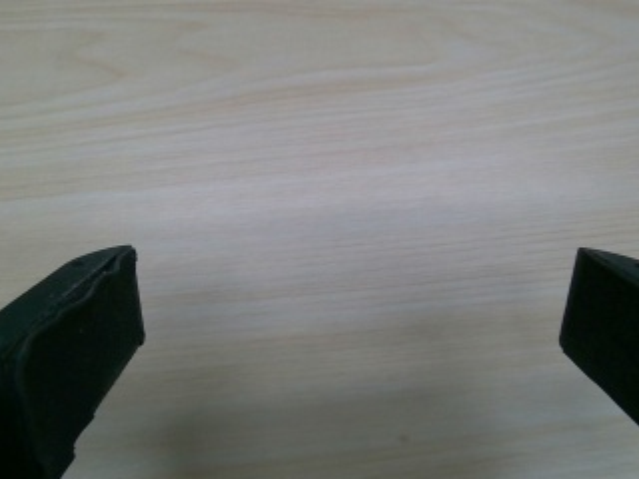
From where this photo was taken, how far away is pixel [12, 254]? 0.127 m.
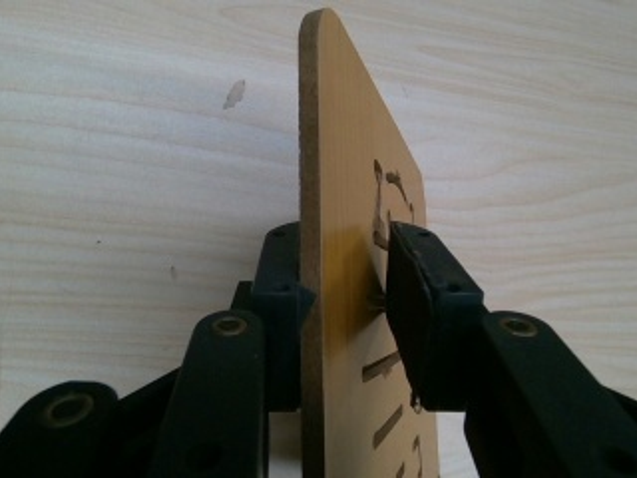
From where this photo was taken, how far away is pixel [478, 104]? 0.230 m.
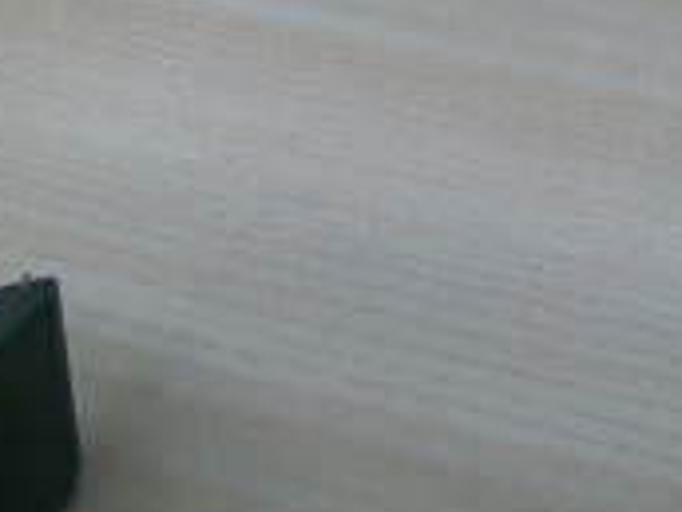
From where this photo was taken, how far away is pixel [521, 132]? 0.117 m.
